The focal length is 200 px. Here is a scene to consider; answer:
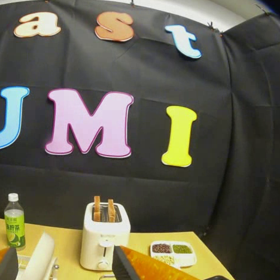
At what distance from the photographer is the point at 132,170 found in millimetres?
805

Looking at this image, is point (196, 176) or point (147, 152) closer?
point (147, 152)

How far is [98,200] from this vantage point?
499 mm

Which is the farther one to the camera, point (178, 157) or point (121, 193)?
point (178, 157)

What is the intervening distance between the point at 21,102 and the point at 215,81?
97.3cm

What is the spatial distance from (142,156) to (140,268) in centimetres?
72.6

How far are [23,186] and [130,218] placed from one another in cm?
48.6

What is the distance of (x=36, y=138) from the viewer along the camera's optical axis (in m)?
0.69

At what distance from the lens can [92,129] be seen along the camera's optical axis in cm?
76.0

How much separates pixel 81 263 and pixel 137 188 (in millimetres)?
446

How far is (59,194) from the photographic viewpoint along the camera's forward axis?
700mm

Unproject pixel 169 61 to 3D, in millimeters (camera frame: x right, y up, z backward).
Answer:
(181, 445, -914)

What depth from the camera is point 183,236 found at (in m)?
0.70

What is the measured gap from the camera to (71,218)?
70.8cm

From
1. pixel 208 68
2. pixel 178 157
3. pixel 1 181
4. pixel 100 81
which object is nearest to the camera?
pixel 1 181

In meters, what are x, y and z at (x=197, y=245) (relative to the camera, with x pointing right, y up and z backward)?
(0.261, -0.427, -0.633)

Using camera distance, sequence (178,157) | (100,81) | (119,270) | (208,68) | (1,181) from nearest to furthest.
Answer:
(119,270) < (1,181) < (100,81) < (178,157) < (208,68)

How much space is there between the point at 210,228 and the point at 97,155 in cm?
76.9

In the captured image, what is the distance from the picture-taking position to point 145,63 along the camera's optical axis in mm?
870

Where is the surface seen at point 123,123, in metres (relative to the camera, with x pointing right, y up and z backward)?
(-0.067, 0.080, -0.805)

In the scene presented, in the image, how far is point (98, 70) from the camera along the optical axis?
79.3 centimetres

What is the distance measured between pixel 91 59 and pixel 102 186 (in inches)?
24.88

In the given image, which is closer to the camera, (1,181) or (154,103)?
(1,181)
